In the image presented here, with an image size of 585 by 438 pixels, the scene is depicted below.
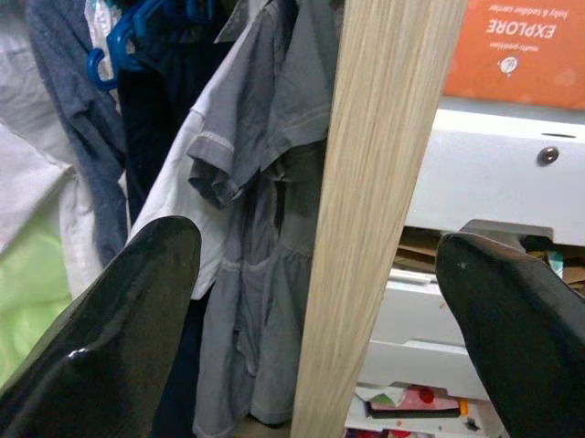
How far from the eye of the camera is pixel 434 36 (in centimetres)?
15.1

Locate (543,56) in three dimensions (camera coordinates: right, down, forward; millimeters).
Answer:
(254, -172, 381)

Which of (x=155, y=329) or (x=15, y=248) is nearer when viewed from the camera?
(x=155, y=329)

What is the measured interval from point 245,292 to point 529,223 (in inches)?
14.81

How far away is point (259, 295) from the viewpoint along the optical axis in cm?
46.8

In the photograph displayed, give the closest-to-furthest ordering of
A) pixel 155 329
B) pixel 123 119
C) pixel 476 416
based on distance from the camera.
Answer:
pixel 155 329 < pixel 123 119 < pixel 476 416

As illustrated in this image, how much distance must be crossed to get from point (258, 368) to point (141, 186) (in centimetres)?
29.2

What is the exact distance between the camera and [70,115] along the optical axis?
345mm

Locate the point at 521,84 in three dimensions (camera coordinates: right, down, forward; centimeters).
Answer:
(24.3, -15.0, 40.0)

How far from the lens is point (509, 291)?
2.80 inches

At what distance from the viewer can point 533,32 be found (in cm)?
37.0

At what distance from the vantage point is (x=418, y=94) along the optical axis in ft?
0.538

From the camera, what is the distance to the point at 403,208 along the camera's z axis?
0.652 ft

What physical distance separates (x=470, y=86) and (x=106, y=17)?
372 mm

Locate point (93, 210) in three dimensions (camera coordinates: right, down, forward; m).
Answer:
(-0.238, -0.014, 0.434)

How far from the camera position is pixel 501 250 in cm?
8.2

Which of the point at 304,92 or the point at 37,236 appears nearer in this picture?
the point at 304,92

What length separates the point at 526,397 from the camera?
67 millimetres

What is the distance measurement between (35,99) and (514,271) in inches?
18.71

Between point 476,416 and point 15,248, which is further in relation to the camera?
point 476,416

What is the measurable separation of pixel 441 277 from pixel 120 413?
0.082 meters

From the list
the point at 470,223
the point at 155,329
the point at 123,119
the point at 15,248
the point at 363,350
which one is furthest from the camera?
the point at 470,223

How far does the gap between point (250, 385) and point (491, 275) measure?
0.511 meters
